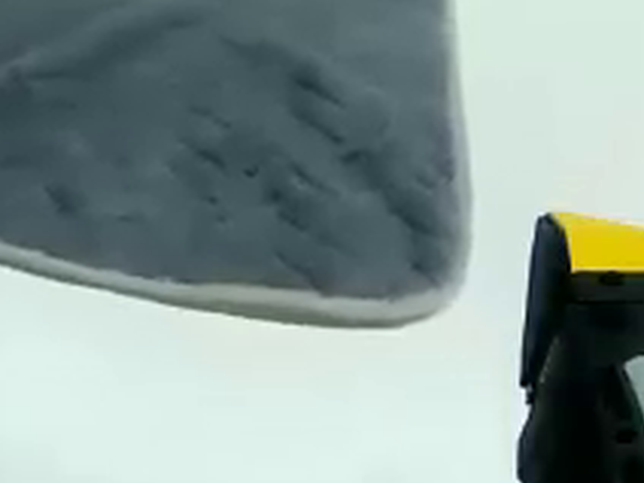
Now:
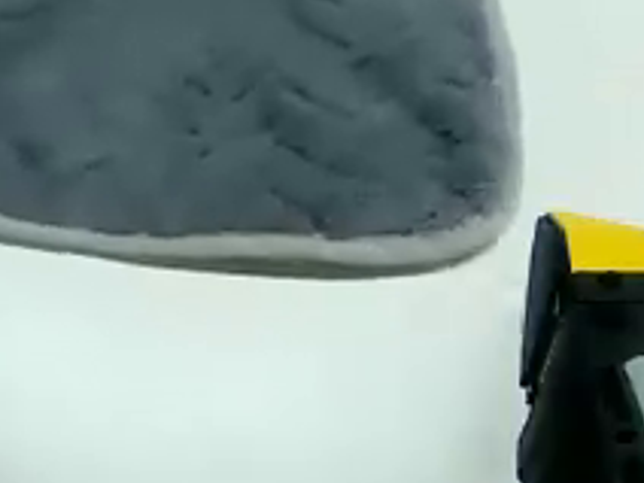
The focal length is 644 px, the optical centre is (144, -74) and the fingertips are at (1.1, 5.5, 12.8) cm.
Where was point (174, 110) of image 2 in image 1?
[194, 179]
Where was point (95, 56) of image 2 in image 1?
[120, 120]
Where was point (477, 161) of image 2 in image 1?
[435, 249]
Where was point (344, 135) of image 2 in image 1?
[333, 215]
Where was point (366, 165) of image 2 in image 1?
[349, 241]
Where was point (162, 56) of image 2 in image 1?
[180, 129]
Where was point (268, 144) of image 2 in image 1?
[272, 216]
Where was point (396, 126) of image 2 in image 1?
[375, 212]
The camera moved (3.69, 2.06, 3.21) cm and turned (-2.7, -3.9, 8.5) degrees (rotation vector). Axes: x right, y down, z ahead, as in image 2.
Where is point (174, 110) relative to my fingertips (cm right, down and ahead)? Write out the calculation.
Match in image 1: (194, 179)
Lens distortion: significant, but it mostly cancels in the depth
With the camera's turn undone = (194, 179) rotated by (2.7, 3.9, -8.5) degrees = (272, 134)
Parallax in x = 272 - 174 = 98 px
Pixels from centre = 272 - 144 = 128 px
Depth = (focal length * move right - pixels from centre * move ahead) / parallax = (644 * 3.69 - 128 * 3.21) / 98 = (2376.36 - 410.88) / 98 = 1965.48 / 98 = 20.1 cm
Right of the camera ~ 1.0 cm
Down from the camera ~ 5.9 cm
Offset = (right, down, depth) - fingertips = (1.0, 5.9, 20.1) - (1.1, 5.5, 12.8) = (-0.1, 0.4, 7.3) cm
Is that point where the fingertips would close? no
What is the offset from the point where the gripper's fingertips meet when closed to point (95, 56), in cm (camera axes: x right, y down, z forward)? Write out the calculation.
Match in image 1: (120, 120)
Lens distortion: small
With the camera's turn undone = (120, 120) rotated by (2.7, 3.9, -8.5) degrees = (190, 86)
Parallax in x = 190 - 95 = 95 px
Pixels from centre = 190 - 144 = 46 px
Depth = (focal length * move right - pixels from centre * move ahead) / parallax = (644 * 3.69 - 46 * 3.21) / 95 = (2376.36 - 147.66) / 95 = 2228.7 / 95 = 23.5 cm
Right of the camera = (x - centre x) * depth / focal length = (95 - 144) * 23.5 / 644 = -1.8 cm
Down from the camera = (y - centre y) * depth / focal length = (56 - (-74)) * 23.5 / 644 = 4.7 cm
Offset = (right, down, depth) - fingertips = (-1.8, 4.7, 23.5) - (1.1, 5.5, 12.8) = (-2.9, -0.8, 10.7) cm
Is that point where the fingertips would close? no
